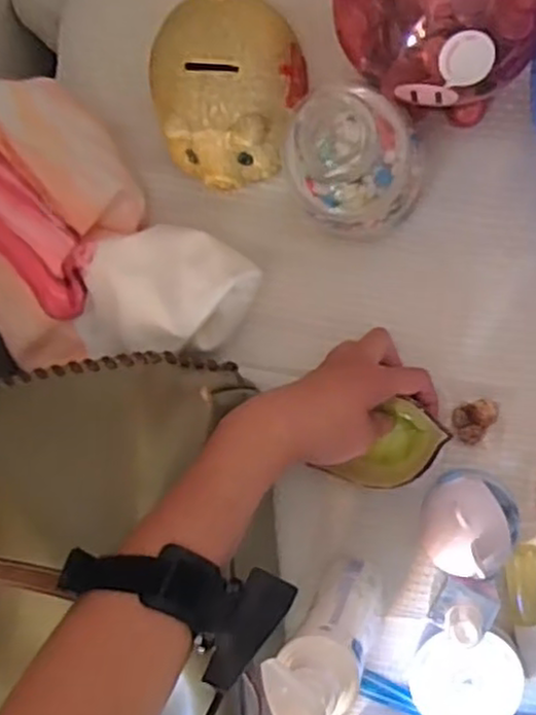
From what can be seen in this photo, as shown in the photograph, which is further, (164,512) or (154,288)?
(154,288)

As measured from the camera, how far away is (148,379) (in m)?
0.516

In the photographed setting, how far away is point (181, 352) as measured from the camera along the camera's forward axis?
0.534 m

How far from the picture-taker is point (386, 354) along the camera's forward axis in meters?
0.514

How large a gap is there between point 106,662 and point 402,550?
0.794ft

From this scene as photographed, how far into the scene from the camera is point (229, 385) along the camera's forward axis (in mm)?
502

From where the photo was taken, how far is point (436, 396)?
51.4cm

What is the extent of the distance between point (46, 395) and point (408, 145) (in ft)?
0.938

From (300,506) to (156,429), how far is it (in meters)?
0.128

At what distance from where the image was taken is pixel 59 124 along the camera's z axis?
537 millimetres

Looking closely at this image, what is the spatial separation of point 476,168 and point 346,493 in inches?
9.54

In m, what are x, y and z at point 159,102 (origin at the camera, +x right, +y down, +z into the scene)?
(-0.063, -0.154, 0.510)

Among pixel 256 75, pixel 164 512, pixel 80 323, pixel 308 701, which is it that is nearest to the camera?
pixel 308 701

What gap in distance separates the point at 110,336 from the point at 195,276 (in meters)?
0.087

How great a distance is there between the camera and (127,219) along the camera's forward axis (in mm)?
554

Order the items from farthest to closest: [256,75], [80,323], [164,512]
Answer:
[80,323] → [256,75] → [164,512]

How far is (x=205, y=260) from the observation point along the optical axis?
0.528 meters

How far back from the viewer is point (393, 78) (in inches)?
18.70

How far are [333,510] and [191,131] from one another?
26.8cm

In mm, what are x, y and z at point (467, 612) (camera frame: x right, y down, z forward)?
(118, 151, 414)

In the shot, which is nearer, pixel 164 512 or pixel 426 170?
pixel 164 512

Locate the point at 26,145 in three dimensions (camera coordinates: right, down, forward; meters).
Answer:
(-0.149, -0.129, 0.526)

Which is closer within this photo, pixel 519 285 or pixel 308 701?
pixel 308 701
